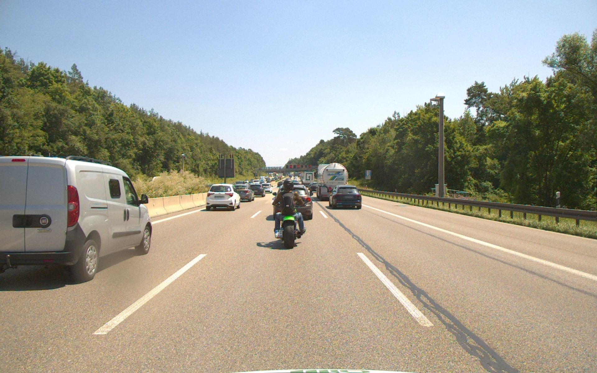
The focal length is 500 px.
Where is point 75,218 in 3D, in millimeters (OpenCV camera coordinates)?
(-3308, 476, 7281)

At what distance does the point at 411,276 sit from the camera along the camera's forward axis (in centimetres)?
847

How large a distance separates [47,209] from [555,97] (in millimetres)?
41601

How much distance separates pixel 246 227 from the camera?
1769 cm

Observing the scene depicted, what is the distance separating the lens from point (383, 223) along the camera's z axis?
20075 millimetres

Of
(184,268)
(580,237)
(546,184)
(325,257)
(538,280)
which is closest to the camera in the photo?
(538,280)

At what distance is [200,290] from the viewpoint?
23.6 feet

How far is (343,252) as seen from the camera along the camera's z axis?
11.4 metres

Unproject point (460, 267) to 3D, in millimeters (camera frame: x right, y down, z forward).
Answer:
(2958, 1506, 9438)

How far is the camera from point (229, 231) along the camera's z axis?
1638cm

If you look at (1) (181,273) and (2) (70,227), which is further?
(1) (181,273)

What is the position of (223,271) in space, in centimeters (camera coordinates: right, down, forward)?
(-141, 148, 886)

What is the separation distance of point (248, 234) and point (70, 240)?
27.5 feet

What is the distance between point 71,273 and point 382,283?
4.63 meters

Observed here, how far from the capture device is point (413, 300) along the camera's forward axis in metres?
6.70

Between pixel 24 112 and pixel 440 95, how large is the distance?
55.1m

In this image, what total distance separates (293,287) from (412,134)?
61877 mm

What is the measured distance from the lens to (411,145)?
6912cm

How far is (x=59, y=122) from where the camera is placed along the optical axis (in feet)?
227

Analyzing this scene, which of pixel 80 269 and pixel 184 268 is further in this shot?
pixel 184 268

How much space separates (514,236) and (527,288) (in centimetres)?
850

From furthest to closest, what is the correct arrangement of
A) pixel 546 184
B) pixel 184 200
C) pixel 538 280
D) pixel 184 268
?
pixel 546 184 > pixel 184 200 > pixel 184 268 > pixel 538 280

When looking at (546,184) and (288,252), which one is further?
(546,184)
